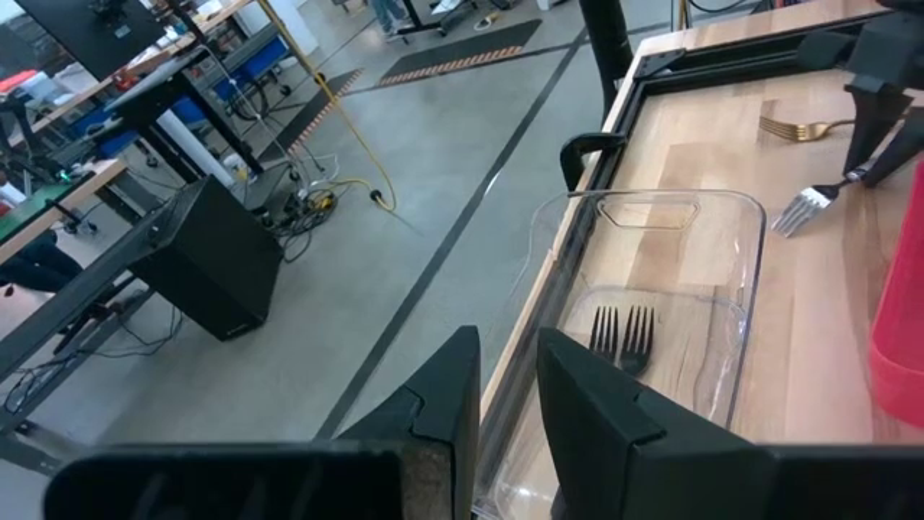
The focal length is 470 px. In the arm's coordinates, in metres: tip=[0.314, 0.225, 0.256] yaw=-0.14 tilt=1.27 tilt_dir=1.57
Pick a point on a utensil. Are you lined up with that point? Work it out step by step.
Utensil: at (640, 325)
Where the gripper would land, going straight down: below the picture
Offset right in the picture: about 0.036 m
Offset up in the picture: about 0.197 m
Picture right, in the arm's axes = (cos(yaw), sin(yaw)) = (cos(-0.14), sin(-0.14)) = (0.990, -0.140)
Picture up, in the arm's axes = (-sin(yaw), cos(yaw)) = (0.140, 0.990)
Move = offset right * picture right + offset up * picture up = 0.036 * (0.990, -0.140) + 0.197 * (0.140, 0.990) = (0.063, 0.190) m
New position = tip + move = (0.314, 0.225) + (0.063, 0.190) = (0.377, 0.415) m
Length of the move = sqrt(0.063^2 + 0.190^2) = 0.200 m
Lined up (within 0.02 m)? 0.200 >= 0.02, so no
